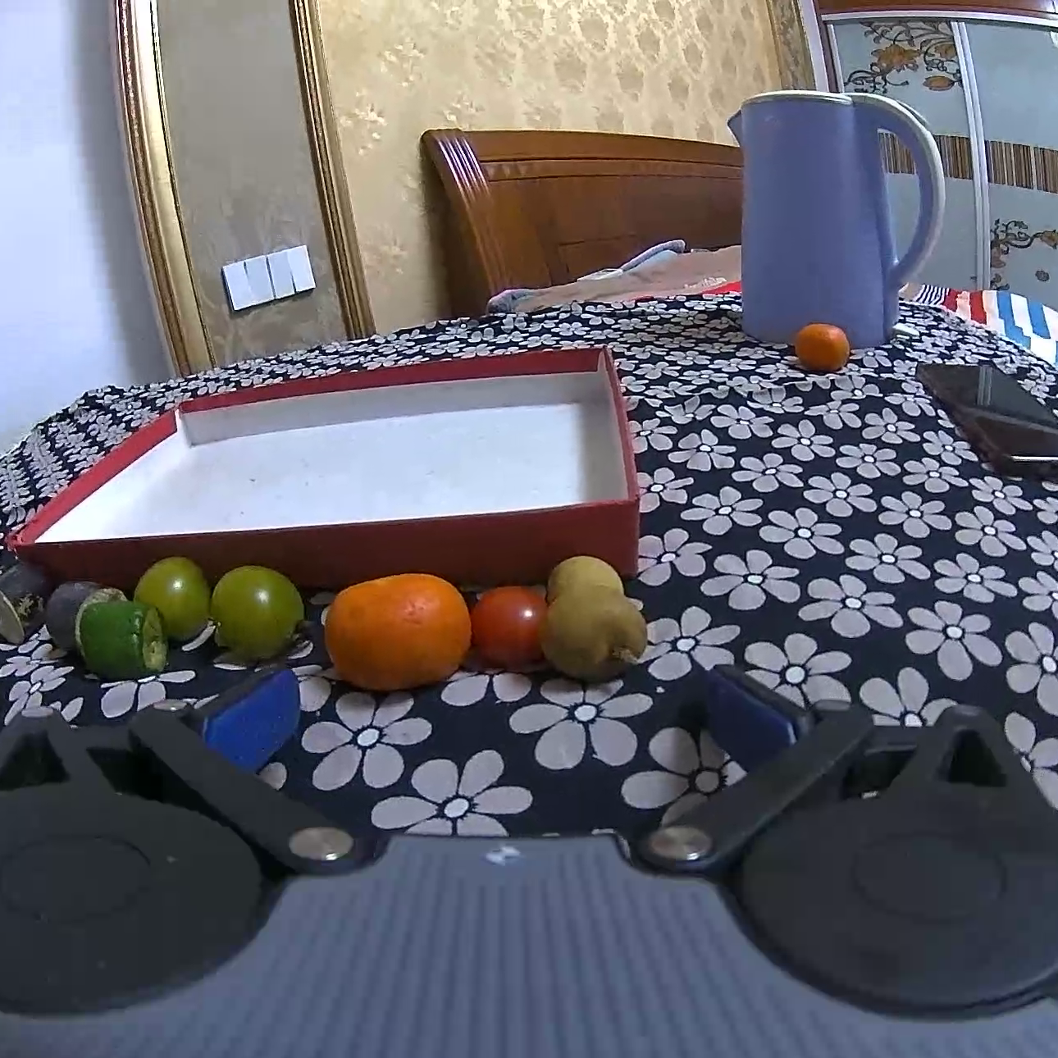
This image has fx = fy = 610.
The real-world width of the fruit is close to 4.5 cm.
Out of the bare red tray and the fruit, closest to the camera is the fruit.
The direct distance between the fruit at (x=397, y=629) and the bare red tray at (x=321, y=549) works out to 6.9 cm.
